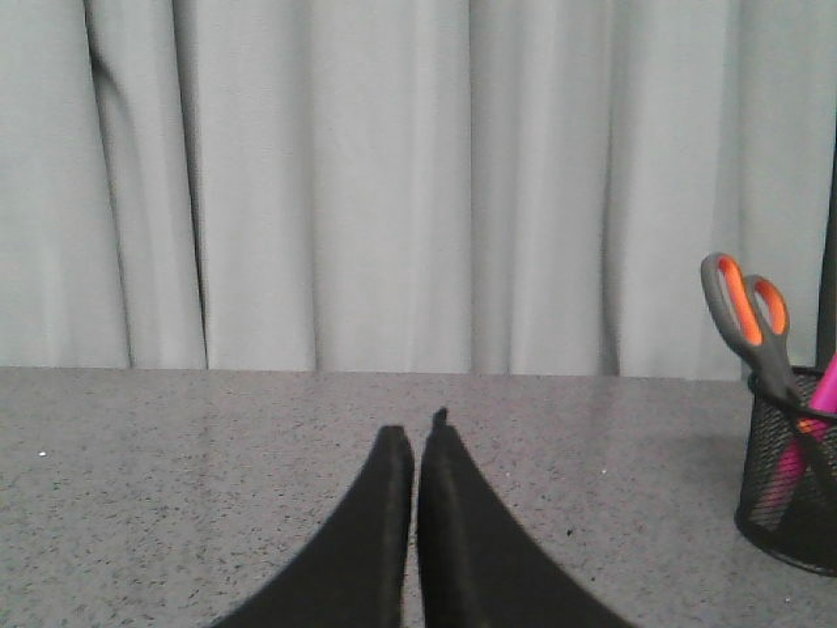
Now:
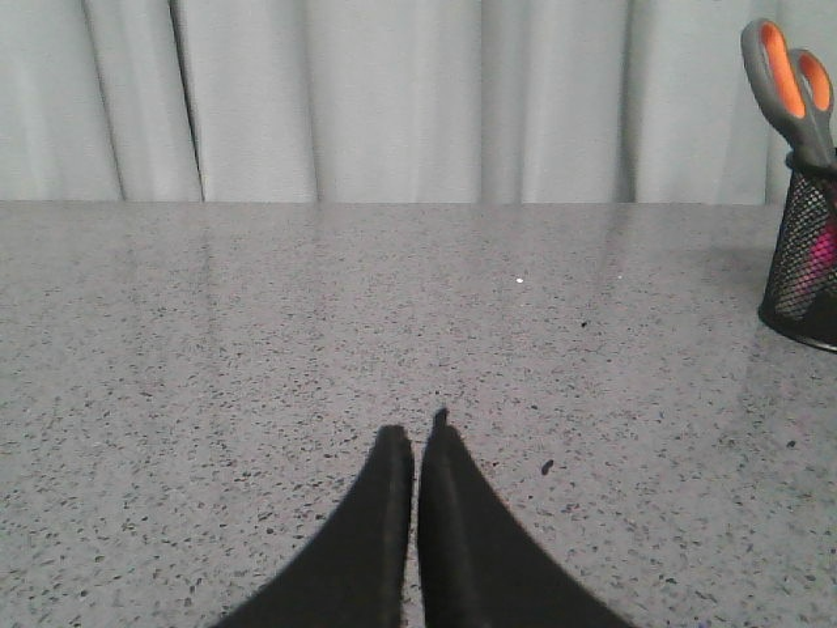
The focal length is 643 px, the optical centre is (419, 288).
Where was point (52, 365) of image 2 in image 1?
[57, 577]
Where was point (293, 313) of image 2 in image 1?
[289, 513]
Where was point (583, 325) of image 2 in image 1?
[569, 532]
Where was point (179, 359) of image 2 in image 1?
[178, 571]
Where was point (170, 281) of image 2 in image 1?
[172, 471]
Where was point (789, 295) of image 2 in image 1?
[762, 503]
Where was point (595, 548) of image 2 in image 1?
out of view
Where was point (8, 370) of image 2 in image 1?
[15, 583]
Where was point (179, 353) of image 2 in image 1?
[179, 565]
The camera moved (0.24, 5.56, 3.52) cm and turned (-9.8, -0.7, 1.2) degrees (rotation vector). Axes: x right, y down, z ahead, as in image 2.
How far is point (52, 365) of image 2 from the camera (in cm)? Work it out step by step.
Match in image 1: (57, 577)
Lens distortion: small
With the camera's turn undone = (57, 577) rotated by (9.8, 0.7, -1.2) degrees = (93, 459)
Disparity in y = 459 - 365 = 94 px
Pixels from centre = 459 - 288 = 171 px
Depth = (focal length · move down - pixels from centre · move ahead) / disparity = (643 · 5.56 - 171 · 3.52) / 94 = (3575.08 - 601.92) / 94 = 2973.16 / 94 = 31.6 cm
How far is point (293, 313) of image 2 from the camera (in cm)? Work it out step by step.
Match in image 1: (289, 513)
Lens distortion: small
With the camera's turn undone = (289, 513) rotated by (9.8, 0.7, -1.2) degrees = (306, 398)
Disparity in y = 398 - 313 = 85 px
Pixels from centre = 398 - 288 = 110 px
Depth = (focal length · move down - pixels from centre · move ahead) / disparity = (643 · 5.56 - 110 · 3.52) / 85 = (3575.08 - 387.2) / 85 = 3187.88 / 85 = 37.5 cm
